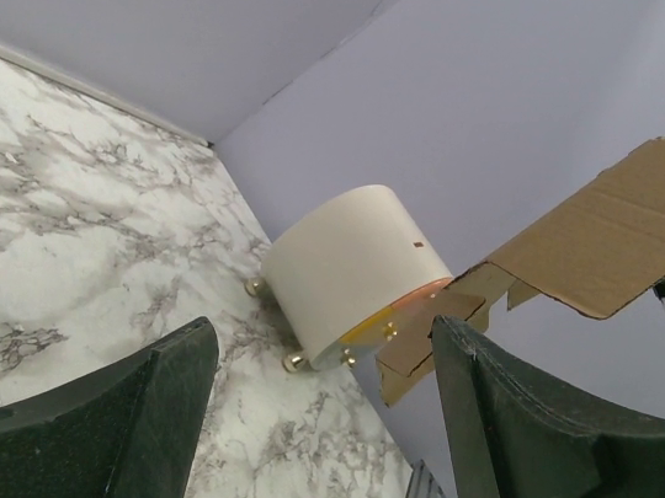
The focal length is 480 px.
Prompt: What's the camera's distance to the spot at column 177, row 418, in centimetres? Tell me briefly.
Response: The spot at column 177, row 418 lies at roughly 11.3 centimetres from the camera.

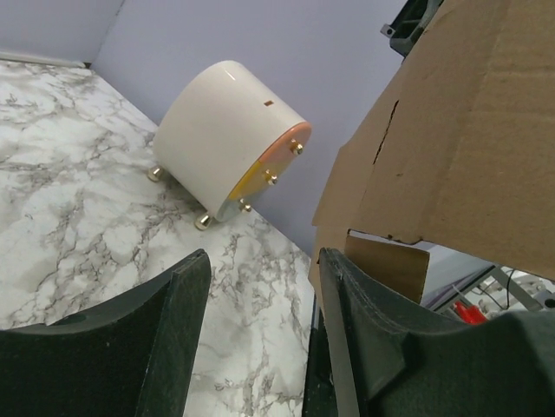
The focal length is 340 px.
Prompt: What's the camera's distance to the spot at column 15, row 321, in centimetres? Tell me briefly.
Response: The spot at column 15, row 321 lies at roughly 29.7 centimetres from the camera.

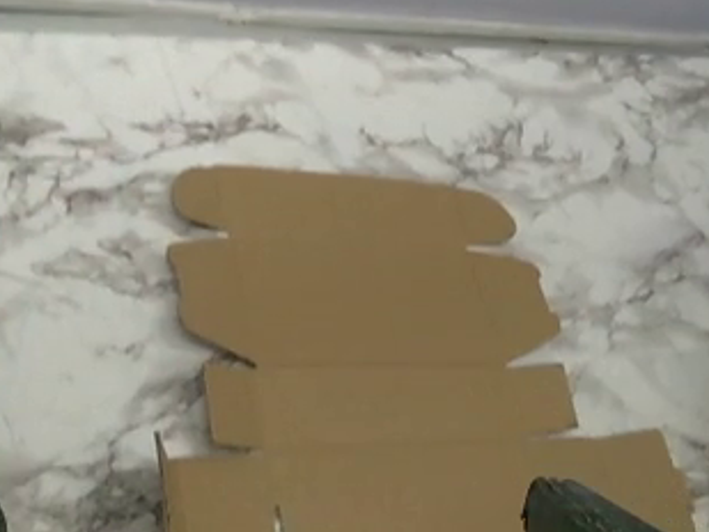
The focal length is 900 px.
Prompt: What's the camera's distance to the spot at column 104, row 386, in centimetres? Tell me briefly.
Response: The spot at column 104, row 386 lies at roughly 46.3 centimetres from the camera.

